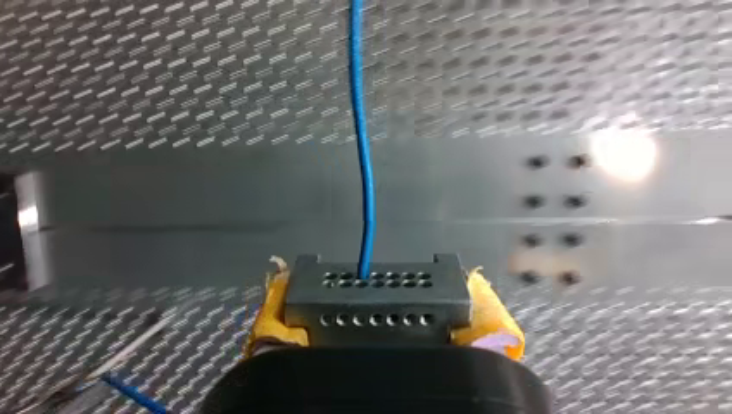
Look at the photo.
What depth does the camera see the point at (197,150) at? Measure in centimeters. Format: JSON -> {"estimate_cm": 41.8}
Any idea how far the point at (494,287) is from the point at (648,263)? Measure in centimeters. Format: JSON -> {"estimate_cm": 11.7}
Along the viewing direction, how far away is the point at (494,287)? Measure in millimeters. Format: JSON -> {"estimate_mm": 417}
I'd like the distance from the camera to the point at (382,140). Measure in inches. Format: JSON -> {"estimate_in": 15.9}
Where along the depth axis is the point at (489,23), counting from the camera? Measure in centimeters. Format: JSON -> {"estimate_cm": 38.1}
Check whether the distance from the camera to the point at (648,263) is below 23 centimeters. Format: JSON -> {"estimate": false}
